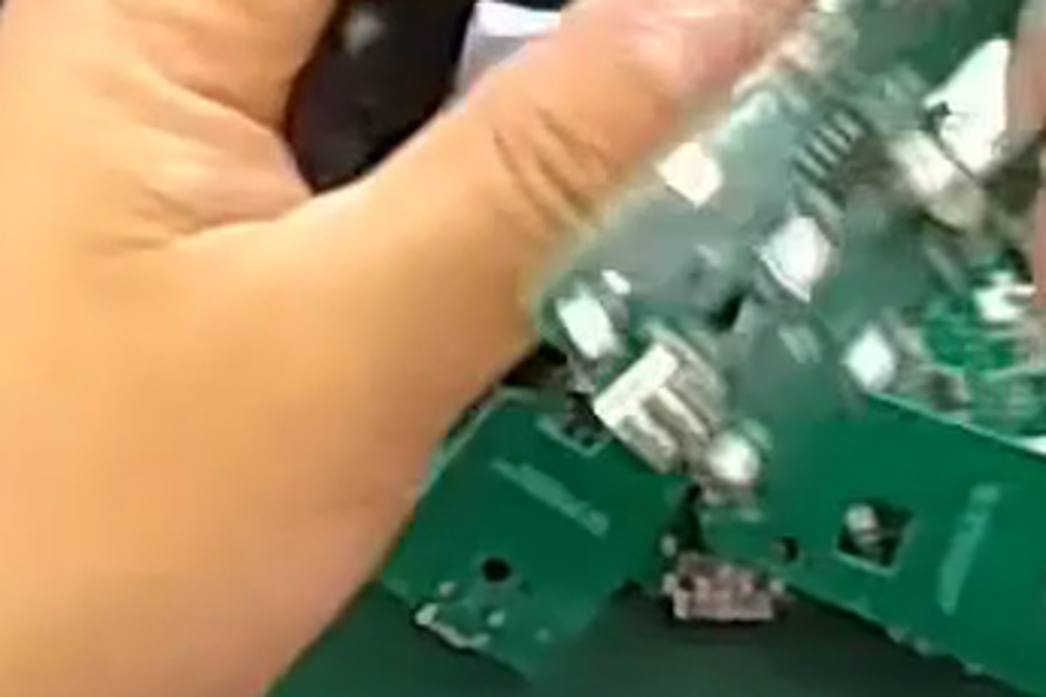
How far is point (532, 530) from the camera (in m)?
0.31
